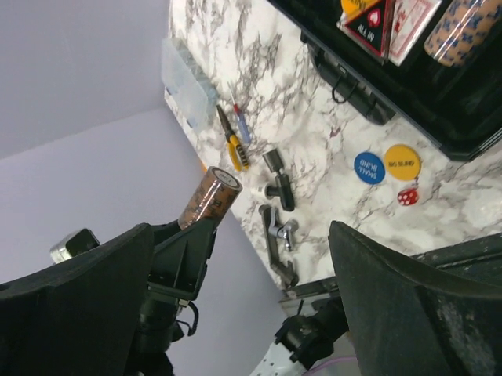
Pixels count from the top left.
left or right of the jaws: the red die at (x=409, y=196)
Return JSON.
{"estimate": "right"}
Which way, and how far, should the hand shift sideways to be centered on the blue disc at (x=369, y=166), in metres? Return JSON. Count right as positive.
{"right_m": 0.17}
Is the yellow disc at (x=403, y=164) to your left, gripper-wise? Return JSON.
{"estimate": false}
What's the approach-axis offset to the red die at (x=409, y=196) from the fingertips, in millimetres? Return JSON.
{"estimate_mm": 159}
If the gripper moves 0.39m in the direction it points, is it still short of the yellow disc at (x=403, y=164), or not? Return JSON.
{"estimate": false}
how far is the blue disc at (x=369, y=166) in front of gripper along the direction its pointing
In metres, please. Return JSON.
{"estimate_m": 0.22}
